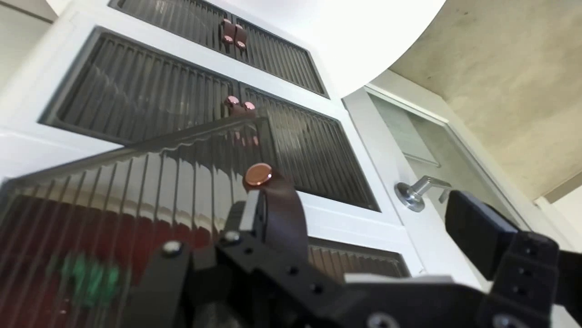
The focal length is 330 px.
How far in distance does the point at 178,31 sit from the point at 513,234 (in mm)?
550

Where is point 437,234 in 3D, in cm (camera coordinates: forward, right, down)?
(83.0, 36.4, 17.6)

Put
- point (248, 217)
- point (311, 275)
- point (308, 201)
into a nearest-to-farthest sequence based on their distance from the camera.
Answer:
point (311, 275)
point (248, 217)
point (308, 201)

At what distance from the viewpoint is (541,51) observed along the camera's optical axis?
188.5 cm

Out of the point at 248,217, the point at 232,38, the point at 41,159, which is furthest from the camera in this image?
the point at 232,38

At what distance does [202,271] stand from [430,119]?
173.7cm

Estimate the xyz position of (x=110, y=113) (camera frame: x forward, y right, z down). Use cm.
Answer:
(33.6, -18.1, -5.1)

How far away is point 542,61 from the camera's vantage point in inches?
76.49

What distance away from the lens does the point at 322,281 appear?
0.288ft

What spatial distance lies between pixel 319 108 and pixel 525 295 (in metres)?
0.532

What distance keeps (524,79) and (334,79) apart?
176.9 cm

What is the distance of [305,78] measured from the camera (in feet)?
2.194

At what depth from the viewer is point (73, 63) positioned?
36.2cm

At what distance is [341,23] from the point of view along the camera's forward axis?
2.562 feet

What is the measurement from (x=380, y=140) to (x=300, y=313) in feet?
3.476

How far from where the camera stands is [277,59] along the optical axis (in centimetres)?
67.1

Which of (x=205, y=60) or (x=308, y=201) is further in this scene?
(x=205, y=60)

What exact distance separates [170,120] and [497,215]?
332mm

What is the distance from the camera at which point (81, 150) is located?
280 millimetres

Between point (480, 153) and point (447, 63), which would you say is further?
point (447, 63)

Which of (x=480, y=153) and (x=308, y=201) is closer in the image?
(x=308, y=201)

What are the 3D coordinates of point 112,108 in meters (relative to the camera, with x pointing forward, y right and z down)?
(0.343, -0.183, -0.057)

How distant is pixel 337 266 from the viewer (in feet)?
1.109
